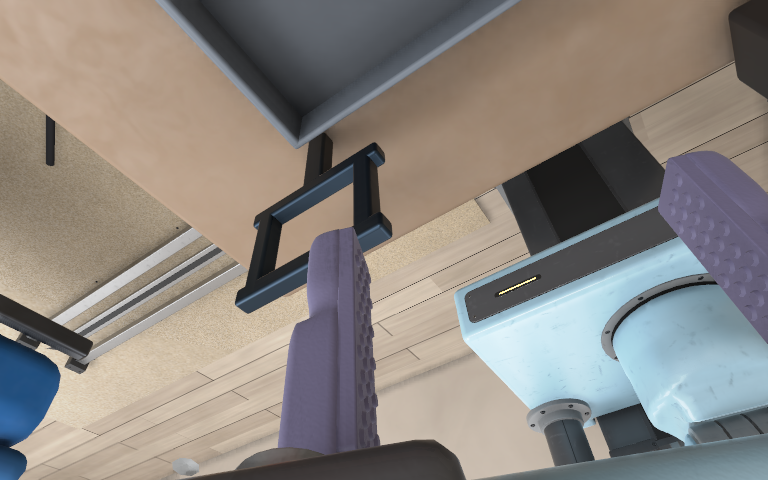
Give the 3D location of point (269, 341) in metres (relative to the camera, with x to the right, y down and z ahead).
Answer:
(-0.473, 0.420, 1.950)

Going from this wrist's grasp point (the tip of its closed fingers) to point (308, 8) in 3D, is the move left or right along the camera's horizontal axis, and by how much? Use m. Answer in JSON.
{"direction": "left", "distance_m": 0.050}

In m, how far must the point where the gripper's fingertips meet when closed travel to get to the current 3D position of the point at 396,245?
1.490

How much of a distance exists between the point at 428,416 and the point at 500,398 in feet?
1.080

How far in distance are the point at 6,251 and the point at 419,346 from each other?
1526 mm

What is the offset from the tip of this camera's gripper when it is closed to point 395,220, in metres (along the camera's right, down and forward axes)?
(0.017, -0.023, 0.388)

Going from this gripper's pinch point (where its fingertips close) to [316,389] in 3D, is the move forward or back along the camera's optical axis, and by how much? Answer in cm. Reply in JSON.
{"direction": "back", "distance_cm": 3.8}

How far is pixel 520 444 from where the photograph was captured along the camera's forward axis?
5.644ft

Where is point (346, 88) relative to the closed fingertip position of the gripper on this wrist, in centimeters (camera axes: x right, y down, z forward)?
(-2.6, -12.6, 26.7)

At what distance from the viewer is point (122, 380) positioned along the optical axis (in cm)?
206.3

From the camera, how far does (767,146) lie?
1.429 meters

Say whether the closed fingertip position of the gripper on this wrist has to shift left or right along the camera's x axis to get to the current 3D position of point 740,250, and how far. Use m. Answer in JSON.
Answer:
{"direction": "right", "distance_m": 0.071}

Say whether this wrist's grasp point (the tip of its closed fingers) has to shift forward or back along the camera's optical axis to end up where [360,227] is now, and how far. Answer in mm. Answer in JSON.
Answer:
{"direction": "forward", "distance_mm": 178}

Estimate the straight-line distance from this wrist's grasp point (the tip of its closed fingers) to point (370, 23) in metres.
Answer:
0.289

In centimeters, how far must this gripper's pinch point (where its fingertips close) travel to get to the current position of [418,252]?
152.2

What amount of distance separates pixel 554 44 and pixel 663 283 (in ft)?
0.901

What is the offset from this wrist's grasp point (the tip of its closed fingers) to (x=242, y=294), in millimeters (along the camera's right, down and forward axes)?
(-94, 36, 212)

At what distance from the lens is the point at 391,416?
6.953 ft

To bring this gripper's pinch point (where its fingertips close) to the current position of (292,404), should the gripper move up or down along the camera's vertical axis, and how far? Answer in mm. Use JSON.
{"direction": "down", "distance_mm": 26}

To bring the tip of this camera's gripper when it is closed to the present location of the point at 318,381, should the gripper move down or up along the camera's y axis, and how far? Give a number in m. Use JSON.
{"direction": "down", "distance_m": 0.022}
